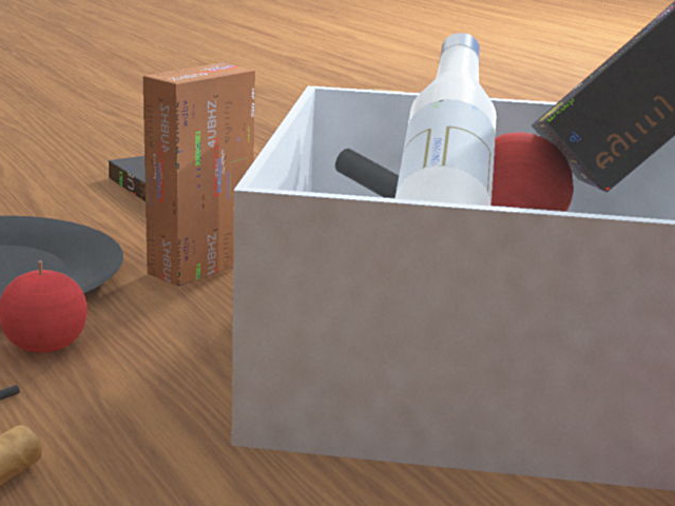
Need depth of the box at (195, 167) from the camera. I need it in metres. 0.888
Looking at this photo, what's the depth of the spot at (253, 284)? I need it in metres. 0.631
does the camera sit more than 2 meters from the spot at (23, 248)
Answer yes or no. no
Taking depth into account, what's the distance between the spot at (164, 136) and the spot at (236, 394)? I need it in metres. 0.294
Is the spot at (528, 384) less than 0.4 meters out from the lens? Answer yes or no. no
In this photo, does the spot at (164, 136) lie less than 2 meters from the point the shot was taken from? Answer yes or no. yes
